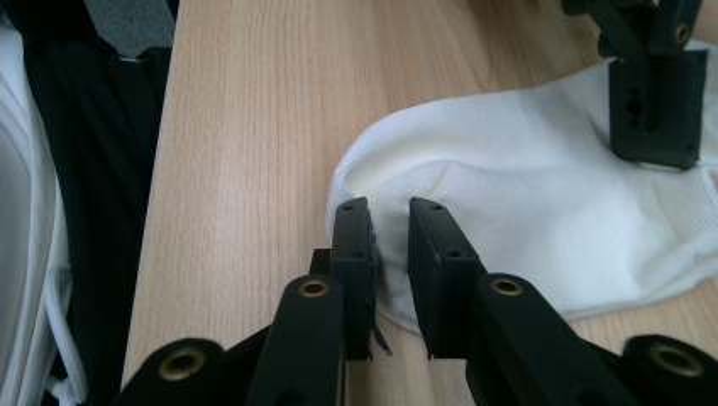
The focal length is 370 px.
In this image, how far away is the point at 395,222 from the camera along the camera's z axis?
0.325 ft

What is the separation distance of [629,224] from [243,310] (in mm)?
121

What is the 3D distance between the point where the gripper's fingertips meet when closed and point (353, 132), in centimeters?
4.1

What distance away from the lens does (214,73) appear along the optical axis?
0.142 metres

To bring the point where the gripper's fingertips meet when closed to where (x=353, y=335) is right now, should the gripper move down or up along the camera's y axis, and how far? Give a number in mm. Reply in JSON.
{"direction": "down", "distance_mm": 18}

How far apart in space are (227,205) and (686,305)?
0.154 metres

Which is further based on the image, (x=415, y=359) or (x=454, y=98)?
(x=454, y=98)

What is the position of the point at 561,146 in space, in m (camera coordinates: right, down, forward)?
(0.070, -0.019, 0.125)

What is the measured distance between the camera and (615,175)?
132 millimetres

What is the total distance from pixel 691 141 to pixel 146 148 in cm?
23.1

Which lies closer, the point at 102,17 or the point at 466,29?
the point at 466,29

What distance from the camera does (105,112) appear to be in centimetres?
19.5

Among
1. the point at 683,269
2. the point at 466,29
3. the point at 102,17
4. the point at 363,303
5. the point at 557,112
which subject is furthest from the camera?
the point at 102,17

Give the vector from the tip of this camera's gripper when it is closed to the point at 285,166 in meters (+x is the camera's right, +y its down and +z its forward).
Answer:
(-0.034, -0.019, 0.016)

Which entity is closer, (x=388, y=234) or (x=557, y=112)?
(x=388, y=234)

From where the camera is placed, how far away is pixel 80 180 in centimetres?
16.2

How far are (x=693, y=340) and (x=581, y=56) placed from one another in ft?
0.391

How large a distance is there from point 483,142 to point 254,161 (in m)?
0.077

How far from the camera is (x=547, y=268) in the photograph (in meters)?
0.099

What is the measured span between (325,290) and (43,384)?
13.9cm

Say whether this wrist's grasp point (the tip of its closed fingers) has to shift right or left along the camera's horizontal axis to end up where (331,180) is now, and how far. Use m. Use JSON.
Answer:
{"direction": "left", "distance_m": 0.018}

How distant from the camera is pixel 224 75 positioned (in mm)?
142

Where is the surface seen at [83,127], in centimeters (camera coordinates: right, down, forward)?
(-13.7, -3.7, 18.2)

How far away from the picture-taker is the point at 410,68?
5.96 inches

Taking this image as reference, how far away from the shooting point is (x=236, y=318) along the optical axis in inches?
4.19

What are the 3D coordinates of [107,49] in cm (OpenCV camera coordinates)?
(-16.1, -9.8, 23.5)

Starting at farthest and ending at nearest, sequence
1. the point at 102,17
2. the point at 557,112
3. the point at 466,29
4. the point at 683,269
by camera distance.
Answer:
the point at 102,17 → the point at 466,29 → the point at 557,112 → the point at 683,269
